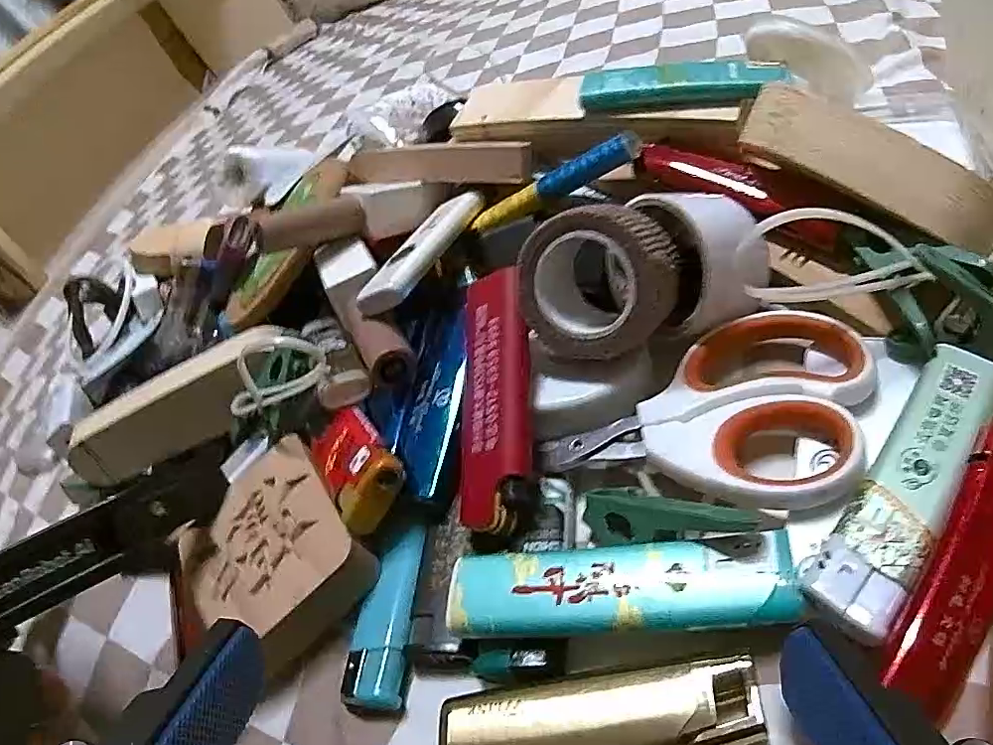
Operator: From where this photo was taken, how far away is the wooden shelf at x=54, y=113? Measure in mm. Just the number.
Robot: 691
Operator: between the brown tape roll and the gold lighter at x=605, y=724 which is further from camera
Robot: brown tape roll
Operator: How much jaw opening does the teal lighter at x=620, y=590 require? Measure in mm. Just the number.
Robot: 19
